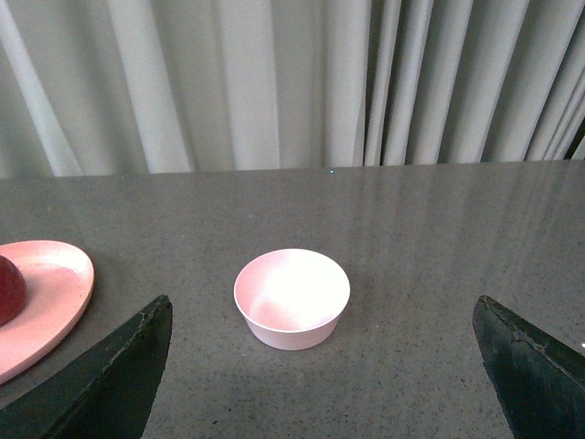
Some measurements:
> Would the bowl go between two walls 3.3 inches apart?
no
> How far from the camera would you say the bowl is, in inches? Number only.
17.2
